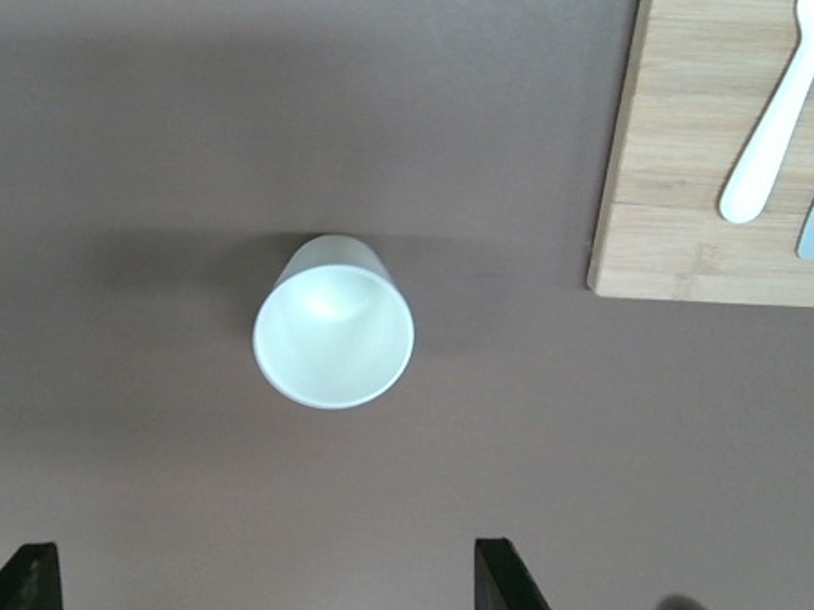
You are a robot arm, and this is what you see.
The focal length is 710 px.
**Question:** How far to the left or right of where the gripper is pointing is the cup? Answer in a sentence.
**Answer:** With respect to the gripper tips, the lateral displacement of the cup is 26 millimeters to the right.

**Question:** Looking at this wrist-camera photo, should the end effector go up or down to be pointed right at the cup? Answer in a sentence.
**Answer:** To face the cup head-on, the arm should shift in its camera frame up.

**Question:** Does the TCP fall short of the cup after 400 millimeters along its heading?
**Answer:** No

